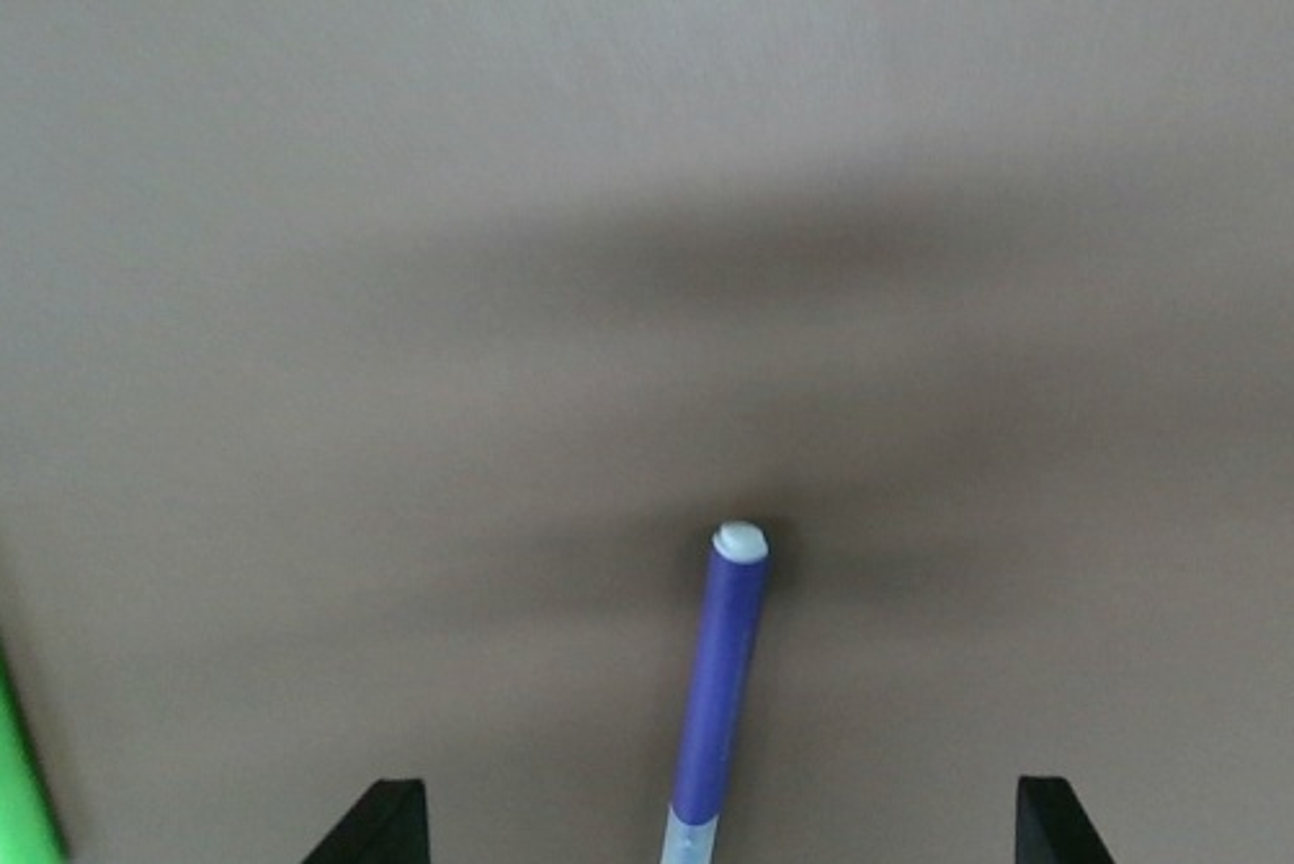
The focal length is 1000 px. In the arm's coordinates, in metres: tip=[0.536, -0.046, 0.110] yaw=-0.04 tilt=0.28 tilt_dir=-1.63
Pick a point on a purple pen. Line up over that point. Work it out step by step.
Purple pen: pixel (735, 581)
Where the gripper would land: (749, 503)
Offset right in the picture ≈ -0.004 m
Offset up in the picture ≈ -0.020 m
Picture right, in the arm's axes = (cos(yaw), sin(yaw)) = (cos(-0.04), sin(-0.04)) = (0.999, -0.040)
Picture up, in the arm's axes = (-sin(yaw), cos(yaw)) = (0.040, 0.999)
Move = offset right · picture right + offset up · picture up = -0.004 · (0.999, -0.040) + (-0.020) · (0.040, 0.999) = (-0.005, -0.020) m
Target = tip + move = (0.536, -0.046) + (-0.005, -0.020) = (0.531, -0.066) m
Distance to move = √((-0.005)² + (-0.020)²) = 0.021 m
Already lined up (within 0.02 m)? 0.021 ≥ 0.02, so no
